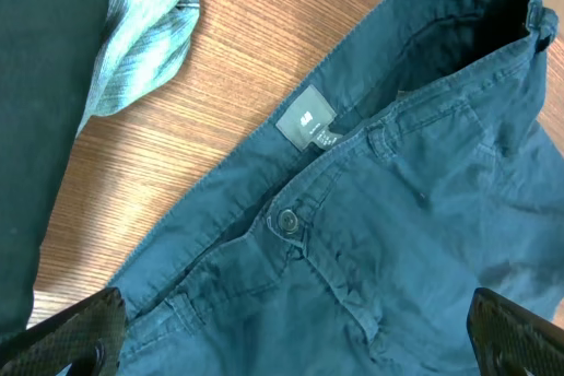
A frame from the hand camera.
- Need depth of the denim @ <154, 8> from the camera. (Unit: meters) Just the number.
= 0.174
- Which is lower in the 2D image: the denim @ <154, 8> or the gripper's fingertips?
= The gripper's fingertips
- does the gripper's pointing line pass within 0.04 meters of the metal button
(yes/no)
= No
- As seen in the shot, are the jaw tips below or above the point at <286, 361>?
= Above
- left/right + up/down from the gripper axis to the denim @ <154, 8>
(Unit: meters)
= left by 0.072, up by 0.072
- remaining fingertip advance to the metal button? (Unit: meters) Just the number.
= 0.138
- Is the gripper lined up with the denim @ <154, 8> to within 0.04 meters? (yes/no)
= No
